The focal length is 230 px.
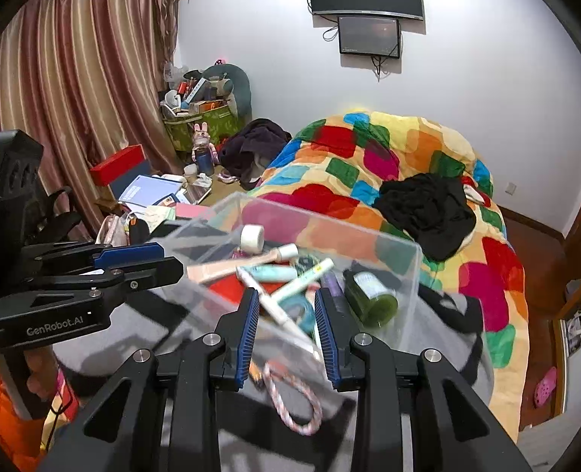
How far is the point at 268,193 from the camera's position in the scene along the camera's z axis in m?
0.57

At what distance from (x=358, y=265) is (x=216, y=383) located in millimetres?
246

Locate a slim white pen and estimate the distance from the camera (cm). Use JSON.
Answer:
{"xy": [276, 308], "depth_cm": 19.8}

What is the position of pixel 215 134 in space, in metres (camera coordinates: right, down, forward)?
(-0.550, -0.752, 1.546)

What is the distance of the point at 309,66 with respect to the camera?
4.407ft

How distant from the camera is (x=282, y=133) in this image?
106.4 centimetres

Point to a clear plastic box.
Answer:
(327, 222)

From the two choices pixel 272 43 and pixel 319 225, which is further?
pixel 272 43

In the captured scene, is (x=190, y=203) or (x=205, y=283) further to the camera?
(x=190, y=203)

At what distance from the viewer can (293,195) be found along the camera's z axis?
0.55 meters

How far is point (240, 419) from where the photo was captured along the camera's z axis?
0.494 feet

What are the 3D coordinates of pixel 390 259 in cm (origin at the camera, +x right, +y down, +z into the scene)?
(11.7, 2.7, 25.4)

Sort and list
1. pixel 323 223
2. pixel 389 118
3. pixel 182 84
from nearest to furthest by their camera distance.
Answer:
pixel 323 223, pixel 389 118, pixel 182 84

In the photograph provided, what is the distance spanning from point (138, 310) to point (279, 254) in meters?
0.20

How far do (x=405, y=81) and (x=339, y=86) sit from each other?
472 millimetres

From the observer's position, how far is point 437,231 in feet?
1.75

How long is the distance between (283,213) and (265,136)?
2.542ft

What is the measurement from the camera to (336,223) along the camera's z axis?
0.875ft

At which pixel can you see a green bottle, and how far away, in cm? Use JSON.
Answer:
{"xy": [370, 297], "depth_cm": 20.2}

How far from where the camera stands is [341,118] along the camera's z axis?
2.600ft
